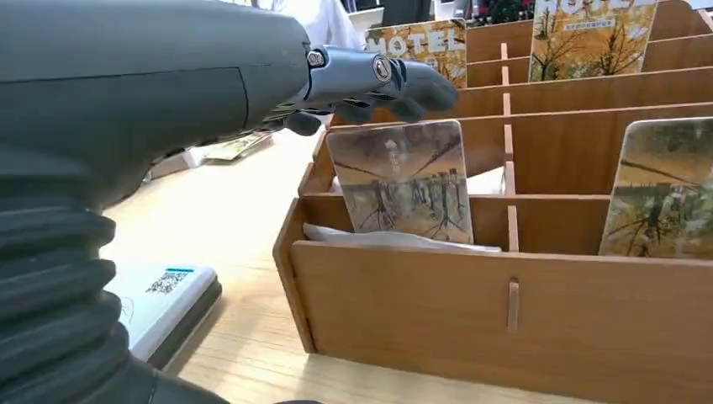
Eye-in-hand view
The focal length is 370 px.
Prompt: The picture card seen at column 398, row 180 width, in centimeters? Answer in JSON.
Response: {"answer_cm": 5.2}

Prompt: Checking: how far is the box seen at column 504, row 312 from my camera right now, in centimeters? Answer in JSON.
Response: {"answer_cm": 14.2}

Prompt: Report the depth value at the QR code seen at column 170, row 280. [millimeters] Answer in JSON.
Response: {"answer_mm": 225}

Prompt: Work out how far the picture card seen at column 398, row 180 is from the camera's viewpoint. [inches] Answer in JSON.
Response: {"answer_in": 5.8}

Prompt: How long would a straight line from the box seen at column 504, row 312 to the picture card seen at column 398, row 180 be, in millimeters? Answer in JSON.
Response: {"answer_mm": 66}

